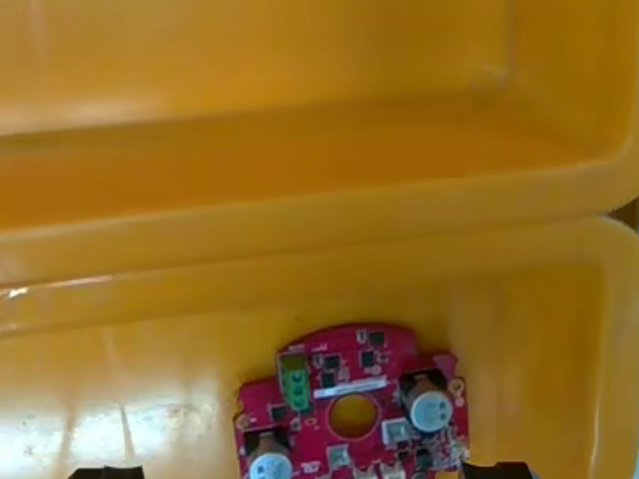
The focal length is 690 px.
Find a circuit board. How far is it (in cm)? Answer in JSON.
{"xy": [352, 432], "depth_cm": 27.1}
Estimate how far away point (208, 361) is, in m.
0.258
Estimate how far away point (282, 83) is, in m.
0.228
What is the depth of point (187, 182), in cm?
18.3
